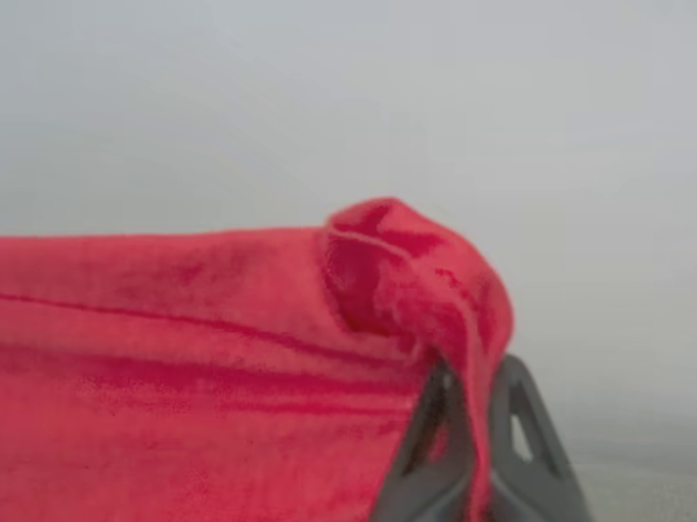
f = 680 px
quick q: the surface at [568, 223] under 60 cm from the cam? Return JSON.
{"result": true}

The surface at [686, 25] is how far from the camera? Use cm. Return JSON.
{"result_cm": 35.3}

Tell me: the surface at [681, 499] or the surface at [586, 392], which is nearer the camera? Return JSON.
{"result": "surface at [681, 499]"}

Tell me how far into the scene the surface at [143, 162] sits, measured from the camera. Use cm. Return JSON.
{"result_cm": 51.3}

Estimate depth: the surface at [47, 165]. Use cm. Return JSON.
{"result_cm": 54.1}

